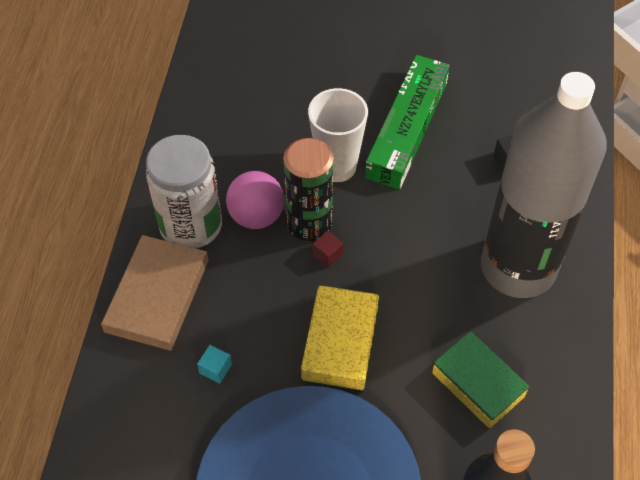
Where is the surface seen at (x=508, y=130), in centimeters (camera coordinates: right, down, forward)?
(23.5, -13.7, 126.3)

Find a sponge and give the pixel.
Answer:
[480, 379]

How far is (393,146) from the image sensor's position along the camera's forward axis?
1.205 metres

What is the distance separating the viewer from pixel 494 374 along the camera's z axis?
1057 mm

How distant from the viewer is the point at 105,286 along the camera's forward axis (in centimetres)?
114.4

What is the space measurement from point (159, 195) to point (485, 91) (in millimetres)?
463

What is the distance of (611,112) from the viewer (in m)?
1.279

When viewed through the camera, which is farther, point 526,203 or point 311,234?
point 311,234

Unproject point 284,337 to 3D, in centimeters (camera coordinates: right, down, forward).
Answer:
(-3.9, 10.7, 111.0)

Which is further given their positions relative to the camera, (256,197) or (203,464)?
(256,197)

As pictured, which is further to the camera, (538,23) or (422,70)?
(538,23)

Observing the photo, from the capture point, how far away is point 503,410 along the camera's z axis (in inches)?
40.80

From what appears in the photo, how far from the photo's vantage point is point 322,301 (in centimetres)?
109.4

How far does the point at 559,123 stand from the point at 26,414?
1253 millimetres

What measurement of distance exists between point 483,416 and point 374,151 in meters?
0.343

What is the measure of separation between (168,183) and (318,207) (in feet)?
0.551

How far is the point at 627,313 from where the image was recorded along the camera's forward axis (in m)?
1.940

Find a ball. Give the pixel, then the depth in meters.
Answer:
[255, 199], 1.133 meters

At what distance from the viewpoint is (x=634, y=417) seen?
5.993 feet
